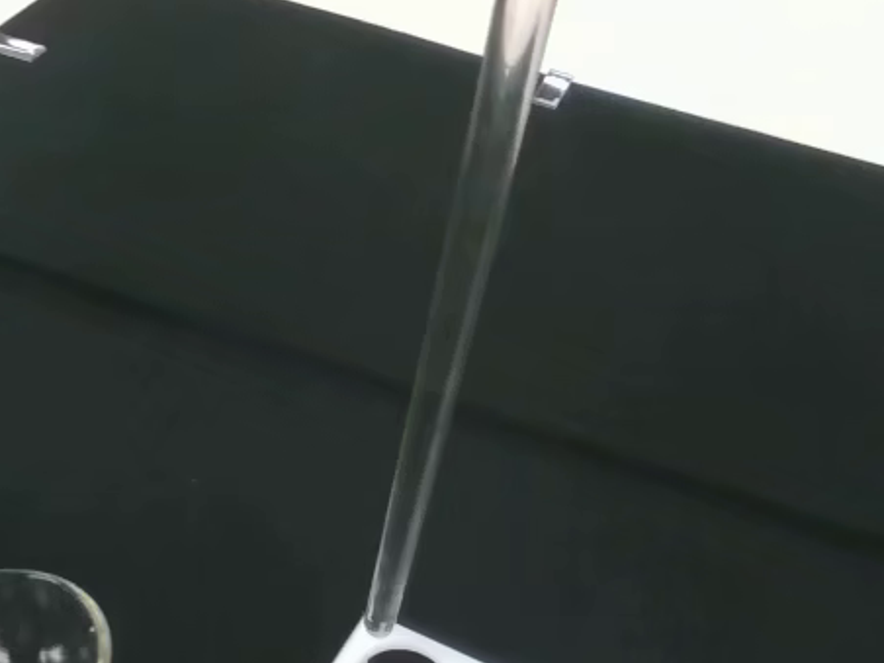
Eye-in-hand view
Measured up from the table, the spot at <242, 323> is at 0 cm.
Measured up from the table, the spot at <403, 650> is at 8 cm.
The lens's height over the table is 41 cm.
